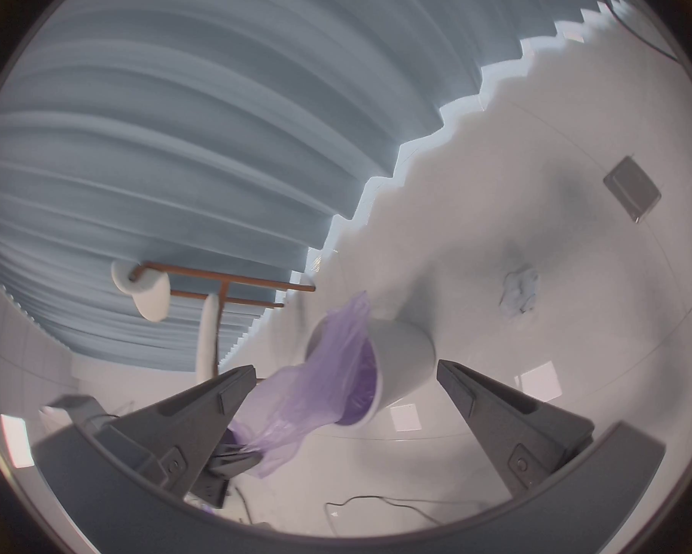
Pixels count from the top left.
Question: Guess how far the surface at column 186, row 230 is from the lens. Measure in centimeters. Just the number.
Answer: 59.3

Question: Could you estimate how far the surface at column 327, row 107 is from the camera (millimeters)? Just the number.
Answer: 404

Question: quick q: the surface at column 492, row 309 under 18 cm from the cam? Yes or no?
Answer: No

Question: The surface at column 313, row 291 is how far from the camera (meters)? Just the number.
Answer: 0.890

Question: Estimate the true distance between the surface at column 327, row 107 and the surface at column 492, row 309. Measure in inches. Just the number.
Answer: 24.1

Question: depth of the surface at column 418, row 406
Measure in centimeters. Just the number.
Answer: 42.6

